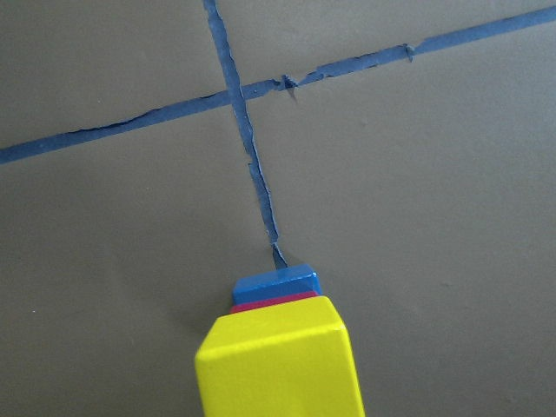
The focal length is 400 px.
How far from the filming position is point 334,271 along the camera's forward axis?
0.914ft

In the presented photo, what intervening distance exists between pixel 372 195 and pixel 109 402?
0.742 feet

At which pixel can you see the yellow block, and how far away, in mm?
(278, 364), 140 mm

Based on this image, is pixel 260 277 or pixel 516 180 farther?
pixel 516 180

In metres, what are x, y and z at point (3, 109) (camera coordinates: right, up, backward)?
(-0.185, 0.069, -0.271)

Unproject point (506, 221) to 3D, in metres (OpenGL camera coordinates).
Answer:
(0.161, -0.007, -0.285)

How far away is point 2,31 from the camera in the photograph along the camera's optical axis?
10.72 inches

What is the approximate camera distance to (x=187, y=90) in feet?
0.909

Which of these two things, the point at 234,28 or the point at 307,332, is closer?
the point at 307,332

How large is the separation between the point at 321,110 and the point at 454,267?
0.143 meters

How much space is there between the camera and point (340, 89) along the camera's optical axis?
0.282 metres

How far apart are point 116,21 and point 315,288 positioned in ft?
0.733

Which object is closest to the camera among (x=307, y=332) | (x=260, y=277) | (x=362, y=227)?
(x=307, y=332)

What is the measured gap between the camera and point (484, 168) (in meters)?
0.285

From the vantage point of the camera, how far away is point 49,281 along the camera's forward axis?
0.884 ft

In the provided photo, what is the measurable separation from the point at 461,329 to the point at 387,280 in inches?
2.45

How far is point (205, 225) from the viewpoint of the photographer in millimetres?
275

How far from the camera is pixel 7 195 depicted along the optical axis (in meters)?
0.270
